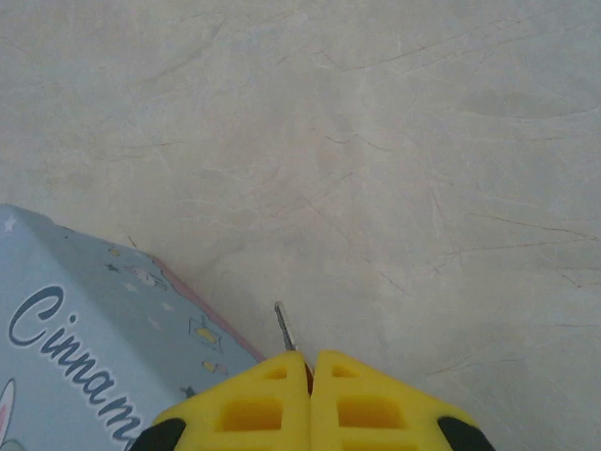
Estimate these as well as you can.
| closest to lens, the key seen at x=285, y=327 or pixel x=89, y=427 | Pixel x=89, y=427. |
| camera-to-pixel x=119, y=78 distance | 26.5 centimetres. |
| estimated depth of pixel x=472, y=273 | 14.9 centimetres. |
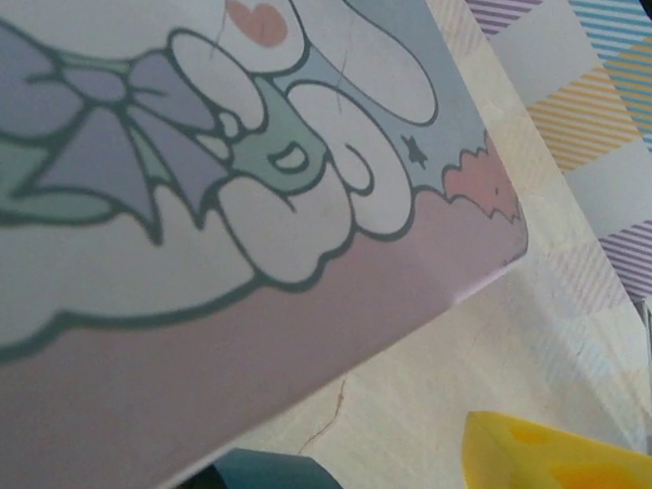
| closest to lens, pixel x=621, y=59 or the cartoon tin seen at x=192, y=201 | The cartoon tin seen at x=192, y=201. |
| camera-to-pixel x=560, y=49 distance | 52.1 centimetres. |
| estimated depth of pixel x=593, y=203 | 55.7 centimetres. |
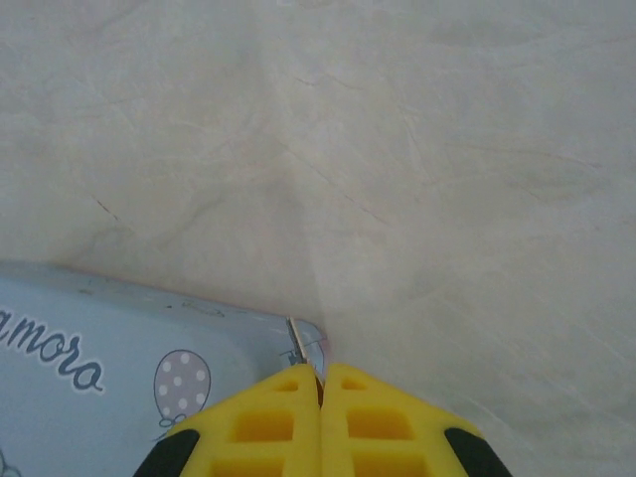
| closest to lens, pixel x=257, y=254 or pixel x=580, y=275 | Pixel x=580, y=275. |
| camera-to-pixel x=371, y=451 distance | 5.9 centimetres. |
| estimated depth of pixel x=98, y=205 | 20.3 centimetres. |
